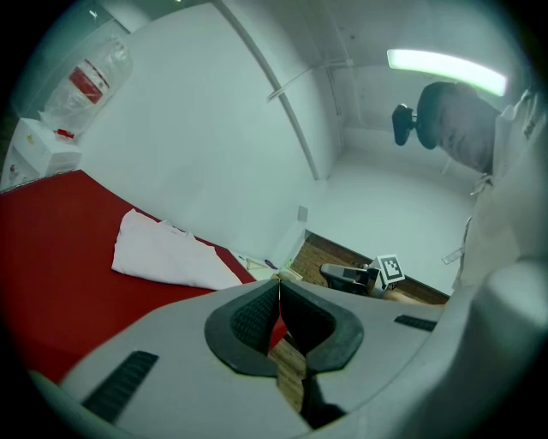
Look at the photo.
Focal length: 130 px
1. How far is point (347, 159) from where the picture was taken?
About 196.2 cm.
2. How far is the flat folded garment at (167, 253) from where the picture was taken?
About 42.6 cm.
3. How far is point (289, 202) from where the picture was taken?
About 156.8 cm.
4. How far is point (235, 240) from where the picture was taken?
About 115.5 cm.
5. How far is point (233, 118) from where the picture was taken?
About 75.6 cm.
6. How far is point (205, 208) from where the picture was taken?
About 85.6 cm.
